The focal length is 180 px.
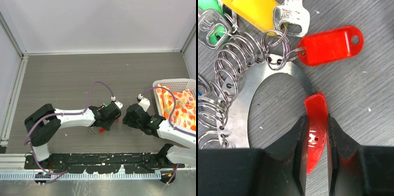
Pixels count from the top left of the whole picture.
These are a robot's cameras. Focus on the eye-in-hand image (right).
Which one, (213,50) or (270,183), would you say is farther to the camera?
(213,50)

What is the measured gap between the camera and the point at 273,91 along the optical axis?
146 mm

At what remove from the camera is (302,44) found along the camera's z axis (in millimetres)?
128

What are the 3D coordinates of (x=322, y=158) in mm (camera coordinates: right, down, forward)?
(25, 58, 166)

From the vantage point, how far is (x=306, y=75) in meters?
0.138

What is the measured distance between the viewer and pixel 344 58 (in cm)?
12.6

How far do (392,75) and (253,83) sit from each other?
0.361 ft

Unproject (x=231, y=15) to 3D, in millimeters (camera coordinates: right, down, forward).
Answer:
(-44, -57, 128)

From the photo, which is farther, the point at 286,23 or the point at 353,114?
the point at 353,114

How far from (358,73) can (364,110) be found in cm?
3.3

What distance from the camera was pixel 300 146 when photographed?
83mm

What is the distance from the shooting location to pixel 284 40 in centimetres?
13.0

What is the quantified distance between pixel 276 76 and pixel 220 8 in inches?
2.29

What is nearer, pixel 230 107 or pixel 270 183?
pixel 270 183

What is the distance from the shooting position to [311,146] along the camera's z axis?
153 millimetres

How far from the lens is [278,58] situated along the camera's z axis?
13.6 centimetres

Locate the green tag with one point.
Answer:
(207, 4)
